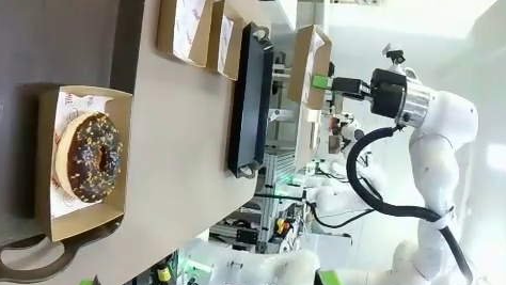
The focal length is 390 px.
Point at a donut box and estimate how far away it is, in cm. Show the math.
Position in the image: (64, 214)
Edges: (80, 234), (86, 87)
Size in pixels = √((86 - 80)² + (234 - 87)²) = 147 px
Actual size ≈ 15.0 cm
Distance from the camera = focal length · actual size / size in pixels = 390 · 15.0 / 147 = 39.8 cm
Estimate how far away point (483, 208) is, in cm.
269.7
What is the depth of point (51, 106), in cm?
31.7
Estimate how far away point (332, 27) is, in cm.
390.6
